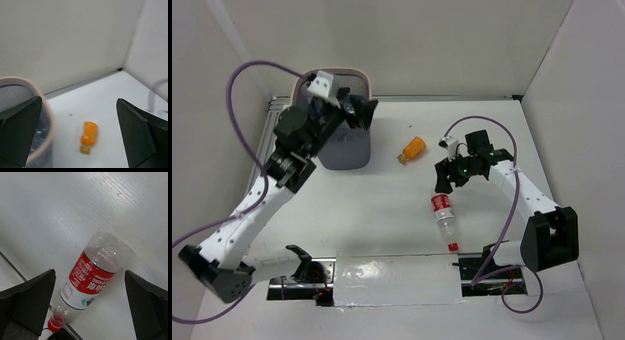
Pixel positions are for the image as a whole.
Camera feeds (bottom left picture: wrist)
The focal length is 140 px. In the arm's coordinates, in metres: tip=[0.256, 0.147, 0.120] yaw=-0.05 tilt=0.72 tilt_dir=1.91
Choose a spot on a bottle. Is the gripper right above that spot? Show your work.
Bottle: pixel (93, 280)
Going straight down, the gripper lands at: (102, 260)
Offset right in the image ≈ -0.012 m
Offset up in the image ≈ -0.030 m
Image right, in the arm's axes = (cos(yaw), sin(yaw)) = (cos(-0.05), sin(-0.05)) = (0.999, -0.050)
Image up, in the arm's axes = (-sin(yaw), cos(yaw)) = (0.050, 0.999)
Move = offset right × image right + offset up × image up = -0.012 × (0.999, -0.050) + (-0.030) × (0.050, 0.999) = (-0.013, -0.029) m
Goal = tip + move = (0.256, 0.147) + (-0.013, -0.029) = (0.243, 0.118) m
Distance to move = √((-0.013)² + (-0.029)²) = 0.032 m
Lined up (within 0.02 m)? 0.032 ≥ 0.02, so no
